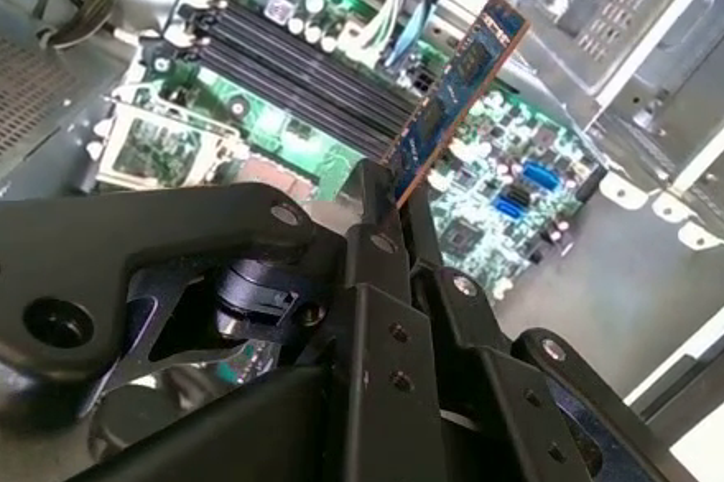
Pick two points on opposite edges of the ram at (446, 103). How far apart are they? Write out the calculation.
True span ≈ 4.5 cm
Edges: (395, 179), (512, 8)
Span in pixels = √((512 − 395)² + (179 − 8)²) = 207 px
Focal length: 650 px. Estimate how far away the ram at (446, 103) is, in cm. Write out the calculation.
Depth = focal length × true span / span in pixels = 650 × 4.5 / 207 = 14.1 cm
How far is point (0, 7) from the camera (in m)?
0.324
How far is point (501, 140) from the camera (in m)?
0.354
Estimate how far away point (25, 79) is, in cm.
28.1
